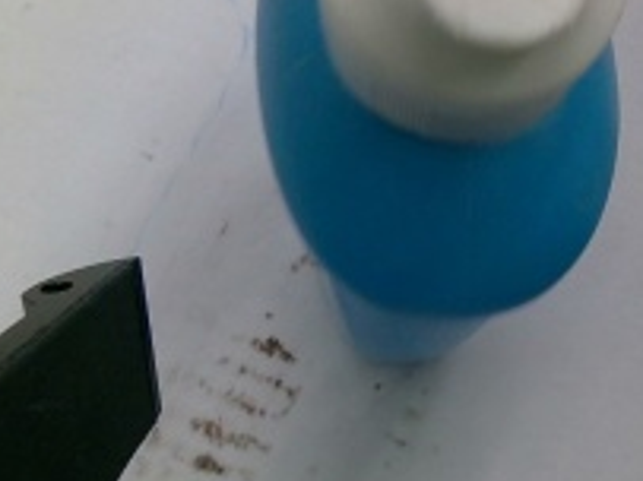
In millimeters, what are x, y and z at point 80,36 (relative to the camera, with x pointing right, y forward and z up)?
(-89, 275, 77)

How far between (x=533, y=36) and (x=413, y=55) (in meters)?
0.01

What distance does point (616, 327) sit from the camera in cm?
24.2

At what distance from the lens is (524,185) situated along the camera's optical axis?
8.9 centimetres

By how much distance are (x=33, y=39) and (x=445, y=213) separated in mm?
234

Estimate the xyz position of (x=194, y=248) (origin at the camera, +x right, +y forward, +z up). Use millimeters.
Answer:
(-44, 256, -3)

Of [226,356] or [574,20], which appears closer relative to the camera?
[574,20]

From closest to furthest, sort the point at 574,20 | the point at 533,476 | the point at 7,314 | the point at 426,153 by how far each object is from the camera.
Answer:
1. the point at 574,20
2. the point at 426,153
3. the point at 533,476
4. the point at 7,314

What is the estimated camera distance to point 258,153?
262mm

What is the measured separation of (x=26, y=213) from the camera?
262 millimetres

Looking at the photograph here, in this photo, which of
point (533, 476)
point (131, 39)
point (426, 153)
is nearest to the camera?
point (426, 153)

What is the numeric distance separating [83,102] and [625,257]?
0.691ft

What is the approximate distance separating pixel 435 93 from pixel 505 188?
1.00 inches

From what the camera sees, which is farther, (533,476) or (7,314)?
(7,314)

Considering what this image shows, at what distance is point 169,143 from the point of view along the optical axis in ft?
0.87

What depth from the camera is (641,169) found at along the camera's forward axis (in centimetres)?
25.4

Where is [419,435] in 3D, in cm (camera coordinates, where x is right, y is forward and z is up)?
(3.5, 23.8, -6.9)

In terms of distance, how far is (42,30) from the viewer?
0.28 m

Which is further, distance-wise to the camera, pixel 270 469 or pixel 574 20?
pixel 270 469

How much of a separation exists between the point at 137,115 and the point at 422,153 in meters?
0.20

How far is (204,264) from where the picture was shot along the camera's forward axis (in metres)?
0.26

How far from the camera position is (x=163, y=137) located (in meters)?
0.27

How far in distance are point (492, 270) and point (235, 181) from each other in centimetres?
17.7
